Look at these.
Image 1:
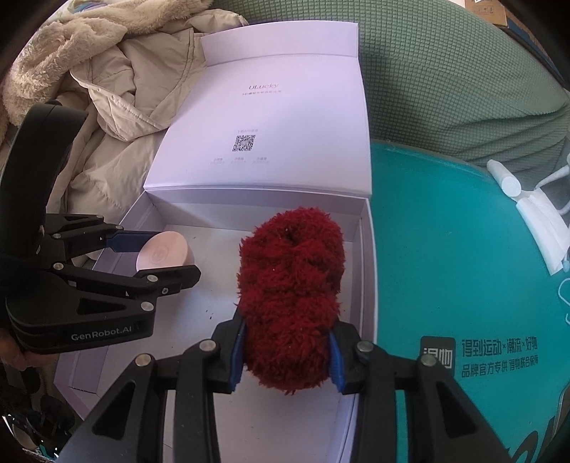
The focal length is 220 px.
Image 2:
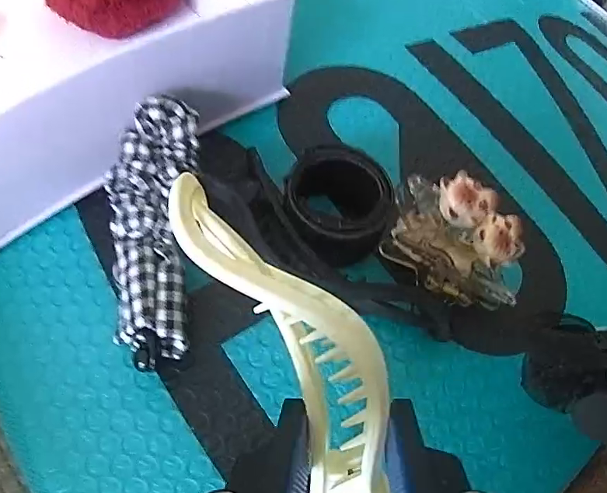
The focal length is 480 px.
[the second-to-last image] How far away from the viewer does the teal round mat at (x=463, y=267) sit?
about 16.8 centimeters
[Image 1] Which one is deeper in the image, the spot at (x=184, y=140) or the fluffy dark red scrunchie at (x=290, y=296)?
the spot at (x=184, y=140)
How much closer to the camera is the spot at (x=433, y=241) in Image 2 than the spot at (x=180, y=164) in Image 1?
3.0 centimeters
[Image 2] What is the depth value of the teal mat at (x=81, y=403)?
about 14.8 centimeters
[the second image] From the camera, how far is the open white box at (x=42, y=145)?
about 15.2 centimeters
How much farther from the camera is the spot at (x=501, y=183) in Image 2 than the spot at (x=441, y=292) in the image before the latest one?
6.4 centimeters
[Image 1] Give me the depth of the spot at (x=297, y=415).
about 11.8 centimeters
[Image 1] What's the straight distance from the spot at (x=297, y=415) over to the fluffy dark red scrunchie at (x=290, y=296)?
about 9.6 centimeters
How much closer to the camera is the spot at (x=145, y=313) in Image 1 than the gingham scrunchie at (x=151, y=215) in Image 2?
7.1 centimeters
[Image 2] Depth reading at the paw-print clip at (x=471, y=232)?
about 15.6 centimeters
